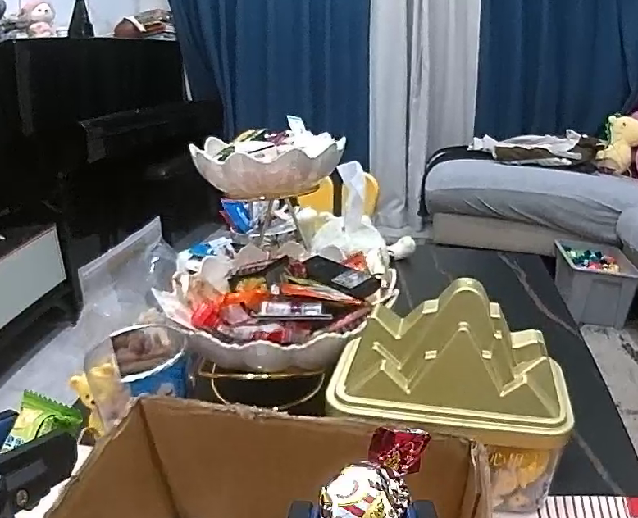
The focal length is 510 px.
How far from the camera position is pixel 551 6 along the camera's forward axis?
226.1 cm

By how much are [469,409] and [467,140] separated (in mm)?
2442

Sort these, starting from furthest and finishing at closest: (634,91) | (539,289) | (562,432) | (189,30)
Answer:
(189,30) → (634,91) → (539,289) → (562,432)

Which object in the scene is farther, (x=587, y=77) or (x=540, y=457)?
(x=587, y=77)

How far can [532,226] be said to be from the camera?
1.817 metres

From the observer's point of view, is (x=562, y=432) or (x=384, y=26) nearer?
(x=562, y=432)

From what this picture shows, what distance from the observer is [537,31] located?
2.335 meters

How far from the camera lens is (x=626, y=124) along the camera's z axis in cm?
215.9

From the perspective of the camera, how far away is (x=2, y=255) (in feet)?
4.629

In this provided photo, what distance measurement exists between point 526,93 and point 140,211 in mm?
2006

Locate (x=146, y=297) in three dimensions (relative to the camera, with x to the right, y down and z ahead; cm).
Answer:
(-22.7, 4.2, 63.9)

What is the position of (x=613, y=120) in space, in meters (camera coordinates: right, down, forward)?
(1.454, -0.796, 2.216)

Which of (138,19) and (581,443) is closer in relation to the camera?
(581,443)

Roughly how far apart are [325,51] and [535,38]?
1.099 meters

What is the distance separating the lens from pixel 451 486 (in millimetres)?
291

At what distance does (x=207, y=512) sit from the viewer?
1.176 feet

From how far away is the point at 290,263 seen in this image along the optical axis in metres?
0.662

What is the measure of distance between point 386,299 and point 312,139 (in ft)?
0.867

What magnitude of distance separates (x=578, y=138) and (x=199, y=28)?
2.058 m

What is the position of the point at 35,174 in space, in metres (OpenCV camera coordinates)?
(-1.052, -0.373, 1.677)

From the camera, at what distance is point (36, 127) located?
1.701 meters

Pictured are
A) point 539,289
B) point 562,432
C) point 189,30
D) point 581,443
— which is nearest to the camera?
point 562,432

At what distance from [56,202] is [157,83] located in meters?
1.165
